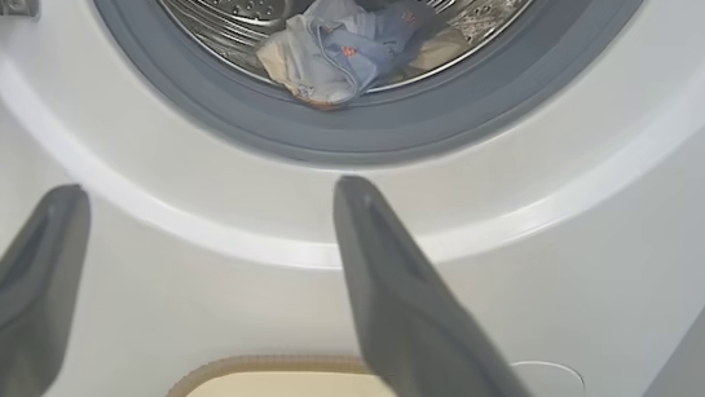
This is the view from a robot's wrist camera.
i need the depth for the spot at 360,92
Approx. 47.5 cm.
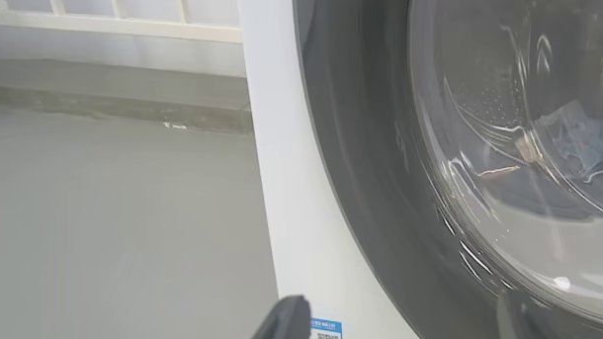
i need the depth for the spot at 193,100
Approx. 124.3 cm.
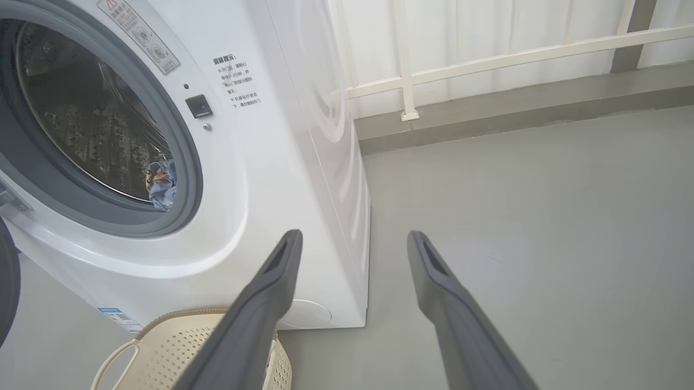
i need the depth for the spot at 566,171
Approx. 76.6 cm.
